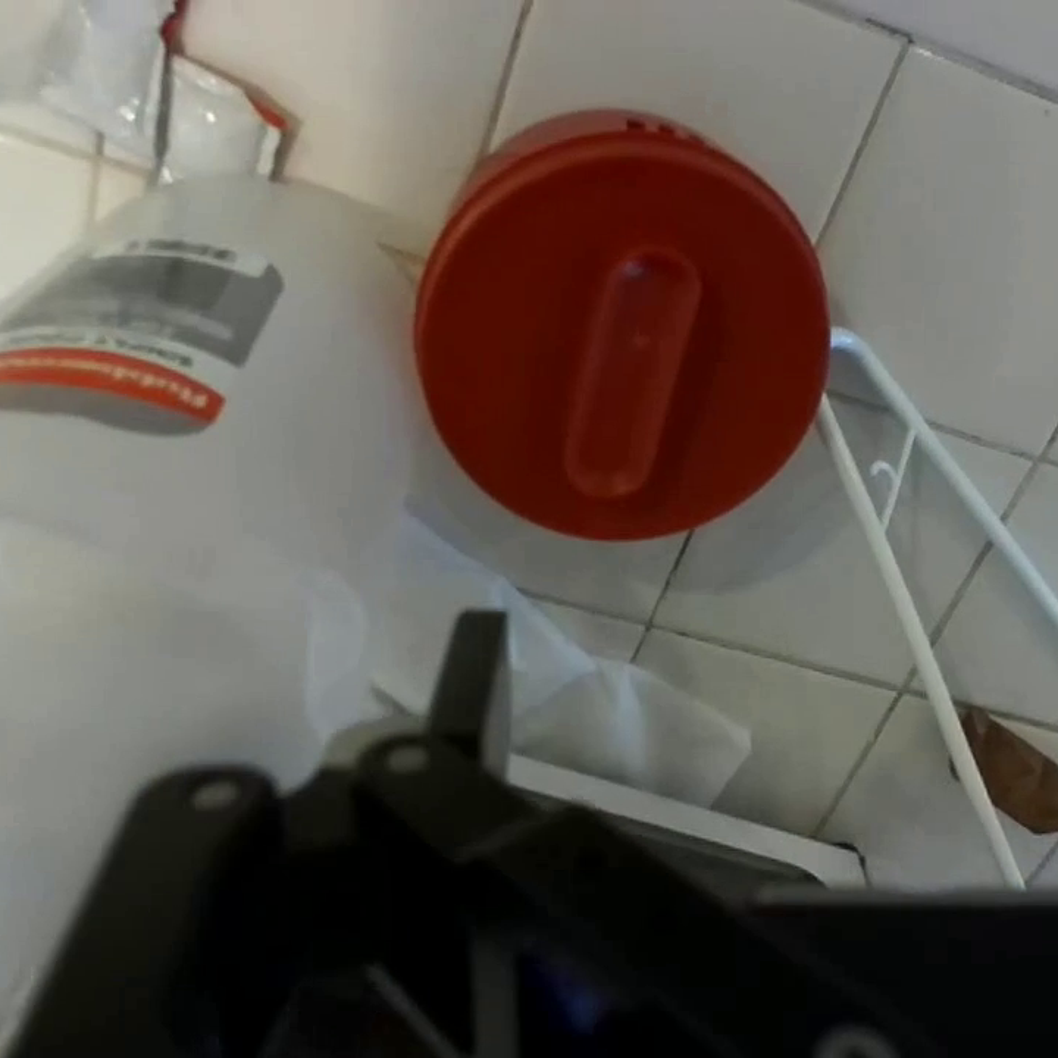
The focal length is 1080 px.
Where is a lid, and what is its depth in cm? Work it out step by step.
Position in the image: (625, 313)
Edge pixels: (423, 383), (824, 287)
Apparent span = sqrt((824 - 423)^2 + (383 - 287)^2) = 412 px
Real span: about 11.4 cm
Depth = focal length * real span / apparent span = 1080 * 11.4 / 412 = 29.9 cm
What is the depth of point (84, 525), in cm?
16.7
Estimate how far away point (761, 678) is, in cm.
44.1
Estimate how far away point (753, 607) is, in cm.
42.4
